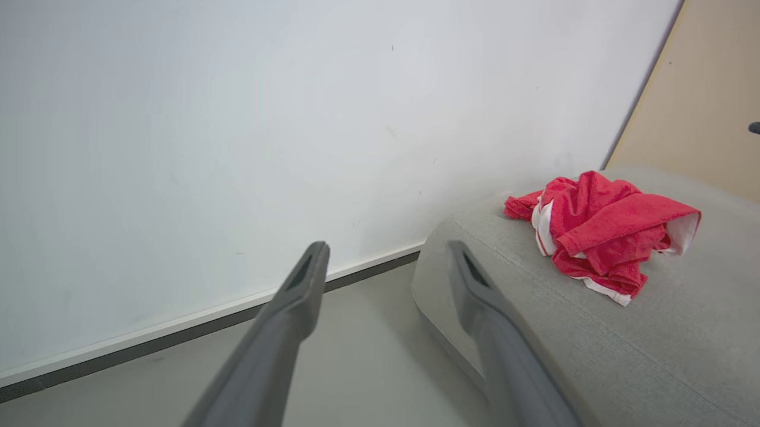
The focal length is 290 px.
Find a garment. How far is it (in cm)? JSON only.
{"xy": [602, 223], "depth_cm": 38.9}
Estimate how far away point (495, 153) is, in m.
0.931
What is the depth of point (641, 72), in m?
1.214
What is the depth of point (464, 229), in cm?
55.4
